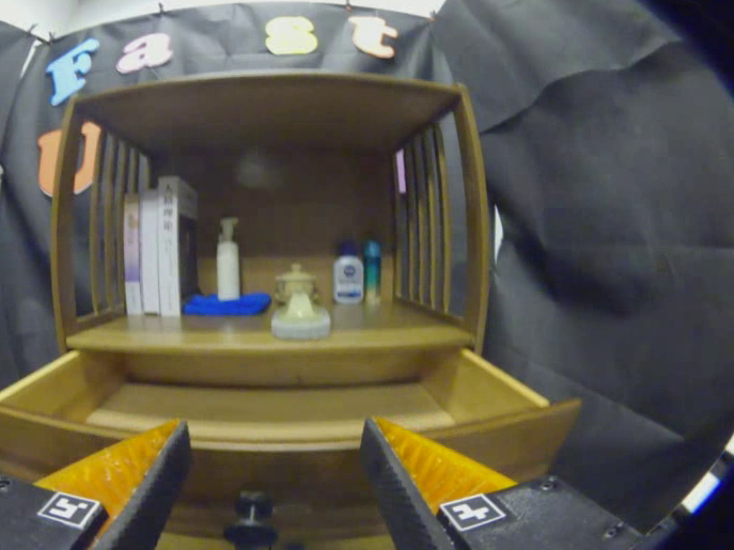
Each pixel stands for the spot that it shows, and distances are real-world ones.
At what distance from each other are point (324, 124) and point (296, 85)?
0.150 meters

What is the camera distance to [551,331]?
0.795 meters

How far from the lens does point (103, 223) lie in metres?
0.437

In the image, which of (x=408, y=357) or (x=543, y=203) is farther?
(x=543, y=203)

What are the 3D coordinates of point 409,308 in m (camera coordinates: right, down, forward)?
(0.084, 0.071, 0.657)

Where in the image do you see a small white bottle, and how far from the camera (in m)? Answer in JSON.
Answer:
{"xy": [347, 280], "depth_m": 0.702}

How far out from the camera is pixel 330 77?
1.241 ft

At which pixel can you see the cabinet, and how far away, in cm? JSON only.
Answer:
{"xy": [275, 114], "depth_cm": 48.5}

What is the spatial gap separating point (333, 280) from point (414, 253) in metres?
0.189

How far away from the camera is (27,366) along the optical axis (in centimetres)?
72.3

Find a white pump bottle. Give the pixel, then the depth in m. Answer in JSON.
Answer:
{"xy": [228, 262], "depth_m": 0.633}

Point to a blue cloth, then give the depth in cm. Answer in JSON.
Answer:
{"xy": [237, 307], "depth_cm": 54.9}

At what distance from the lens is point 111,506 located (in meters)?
0.053

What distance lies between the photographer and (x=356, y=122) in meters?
0.540

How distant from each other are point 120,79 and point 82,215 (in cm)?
61.2

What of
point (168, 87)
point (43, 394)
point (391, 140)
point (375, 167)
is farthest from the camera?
point (375, 167)

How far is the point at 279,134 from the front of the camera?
1.898 feet

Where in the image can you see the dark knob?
(251, 523)

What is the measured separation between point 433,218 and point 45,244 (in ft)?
3.874

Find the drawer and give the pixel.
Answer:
(40,435)

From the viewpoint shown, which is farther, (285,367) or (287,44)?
(287,44)

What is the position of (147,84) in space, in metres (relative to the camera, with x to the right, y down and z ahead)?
(-0.264, -0.300, 0.317)

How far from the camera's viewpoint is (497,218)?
1.084 meters
